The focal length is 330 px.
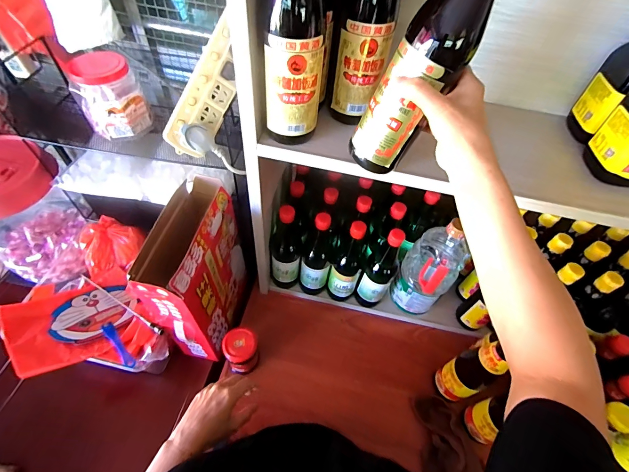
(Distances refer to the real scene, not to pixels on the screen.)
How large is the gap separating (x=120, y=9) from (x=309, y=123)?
0.495 m

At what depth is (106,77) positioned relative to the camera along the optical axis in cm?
53.3

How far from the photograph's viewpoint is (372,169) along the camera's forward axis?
1.376 feet

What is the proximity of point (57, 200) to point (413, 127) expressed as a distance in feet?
3.340

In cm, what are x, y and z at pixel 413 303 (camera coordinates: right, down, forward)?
(22.3, 15.2, 73.3)

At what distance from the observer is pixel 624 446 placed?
533mm

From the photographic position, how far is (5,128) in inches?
34.41

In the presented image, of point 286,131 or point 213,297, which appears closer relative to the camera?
point 286,131

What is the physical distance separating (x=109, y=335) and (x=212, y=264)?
281mm

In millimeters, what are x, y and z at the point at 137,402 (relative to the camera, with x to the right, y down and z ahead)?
(-462, 434, 851)

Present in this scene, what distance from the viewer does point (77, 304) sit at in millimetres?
716

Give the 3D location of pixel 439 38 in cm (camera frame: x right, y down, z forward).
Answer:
(11.9, -18.8, 31.0)

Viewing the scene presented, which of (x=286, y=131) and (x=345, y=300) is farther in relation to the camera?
(x=345, y=300)

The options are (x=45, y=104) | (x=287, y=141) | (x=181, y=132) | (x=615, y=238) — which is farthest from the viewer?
(x=45, y=104)

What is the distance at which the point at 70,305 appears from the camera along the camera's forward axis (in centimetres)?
71.3

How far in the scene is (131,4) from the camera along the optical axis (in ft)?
2.025

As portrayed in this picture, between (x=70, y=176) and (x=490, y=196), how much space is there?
0.765m

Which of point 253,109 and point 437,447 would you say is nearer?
point 253,109

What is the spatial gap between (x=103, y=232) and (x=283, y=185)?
1.399 feet

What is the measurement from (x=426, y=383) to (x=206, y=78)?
745 millimetres

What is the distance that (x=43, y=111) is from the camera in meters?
0.879

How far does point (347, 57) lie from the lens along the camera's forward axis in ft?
1.366

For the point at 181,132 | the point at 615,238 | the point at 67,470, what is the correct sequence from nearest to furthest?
the point at 181,132
the point at 615,238
the point at 67,470
